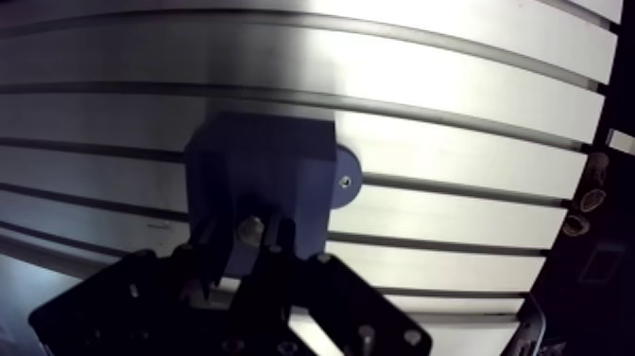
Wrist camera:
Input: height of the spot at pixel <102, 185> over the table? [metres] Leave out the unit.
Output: 0.000
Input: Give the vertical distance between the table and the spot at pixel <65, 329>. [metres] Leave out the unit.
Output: 0.169
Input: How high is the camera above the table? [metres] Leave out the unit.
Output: 0.225
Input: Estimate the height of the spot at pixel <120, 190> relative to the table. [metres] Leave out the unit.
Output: 0.000
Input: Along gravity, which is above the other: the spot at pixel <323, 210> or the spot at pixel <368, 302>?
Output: spot at pixel <368, 302>
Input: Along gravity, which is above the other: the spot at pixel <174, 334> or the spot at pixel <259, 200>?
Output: spot at pixel <174, 334>
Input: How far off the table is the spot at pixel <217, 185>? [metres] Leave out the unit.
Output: 0.070
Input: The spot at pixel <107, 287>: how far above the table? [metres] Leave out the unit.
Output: 0.148
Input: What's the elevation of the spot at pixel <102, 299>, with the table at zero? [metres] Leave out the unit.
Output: 0.153
